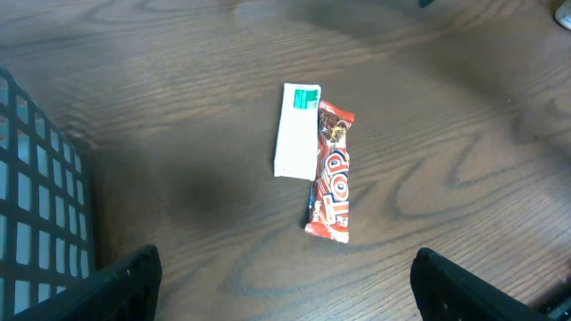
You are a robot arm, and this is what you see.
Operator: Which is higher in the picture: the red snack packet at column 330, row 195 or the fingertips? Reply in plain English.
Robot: The red snack packet at column 330, row 195 is higher in the picture.
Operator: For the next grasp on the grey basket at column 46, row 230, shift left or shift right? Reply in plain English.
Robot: In this image, the grey basket sits on the gripper's left.
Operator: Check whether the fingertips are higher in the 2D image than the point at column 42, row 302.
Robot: Yes.
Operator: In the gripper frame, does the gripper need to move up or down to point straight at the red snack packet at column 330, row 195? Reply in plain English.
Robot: In the gripper's frame, the vertical direction toward the red snack packet at column 330, row 195 is down.
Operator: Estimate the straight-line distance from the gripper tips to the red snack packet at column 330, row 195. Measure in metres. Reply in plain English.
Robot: Distance from the claw tips to the red snack packet is estimated at 0.261 metres.
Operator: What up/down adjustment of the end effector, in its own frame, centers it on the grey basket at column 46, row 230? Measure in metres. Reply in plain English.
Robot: The up/down move of the end effector in its own frame that lines it up with the grey basket at column 46, row 230 is 0.065 metres down.
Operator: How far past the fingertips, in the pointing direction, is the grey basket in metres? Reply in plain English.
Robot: The grey basket lies ahead of the gripper tips, along the gripper axis, by 0.093 metres.
